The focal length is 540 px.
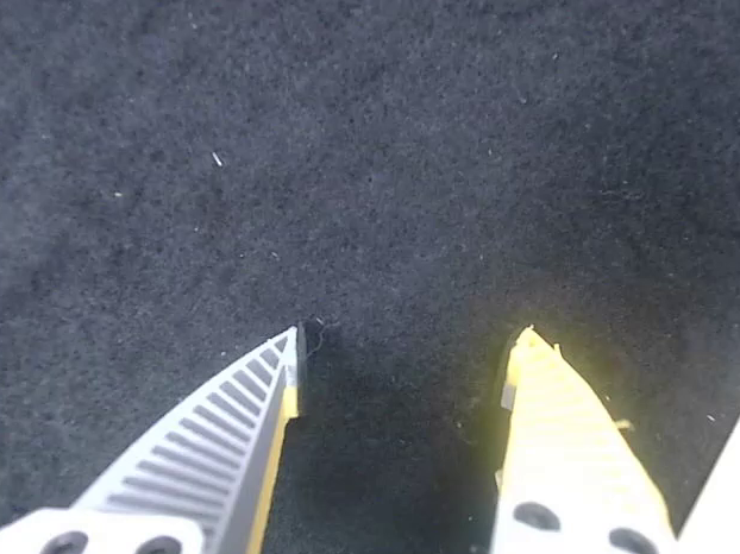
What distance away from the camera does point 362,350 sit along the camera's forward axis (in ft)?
0.422

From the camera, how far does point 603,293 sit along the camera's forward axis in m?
0.131

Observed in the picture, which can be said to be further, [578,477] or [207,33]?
[207,33]

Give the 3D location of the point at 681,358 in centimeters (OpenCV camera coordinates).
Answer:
(7.8, 2.0, 13.5)

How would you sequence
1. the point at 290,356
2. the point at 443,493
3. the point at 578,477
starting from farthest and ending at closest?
the point at 443,493
the point at 290,356
the point at 578,477

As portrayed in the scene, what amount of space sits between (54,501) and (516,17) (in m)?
0.155

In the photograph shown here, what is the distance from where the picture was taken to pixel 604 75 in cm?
12.5

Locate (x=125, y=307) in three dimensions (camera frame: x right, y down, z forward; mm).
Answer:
(-56, 7, 123)

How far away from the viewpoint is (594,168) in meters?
0.127

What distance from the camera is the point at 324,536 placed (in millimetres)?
134

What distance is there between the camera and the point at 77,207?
0.119m

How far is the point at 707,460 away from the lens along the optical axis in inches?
5.45

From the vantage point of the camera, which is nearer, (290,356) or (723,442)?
(290,356)

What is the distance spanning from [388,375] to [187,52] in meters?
0.085

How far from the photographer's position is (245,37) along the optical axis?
0.384ft

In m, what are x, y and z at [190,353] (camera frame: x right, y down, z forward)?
(-0.042, 0.018, 0.125)

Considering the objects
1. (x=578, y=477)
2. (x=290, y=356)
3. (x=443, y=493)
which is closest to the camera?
(x=578, y=477)

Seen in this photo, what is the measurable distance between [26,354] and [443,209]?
3.97 inches

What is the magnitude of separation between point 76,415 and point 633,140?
0.476 ft

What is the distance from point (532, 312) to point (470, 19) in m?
0.069

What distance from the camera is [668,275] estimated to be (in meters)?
0.132

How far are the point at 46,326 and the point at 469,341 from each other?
0.320 ft

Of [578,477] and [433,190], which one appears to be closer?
[578,477]
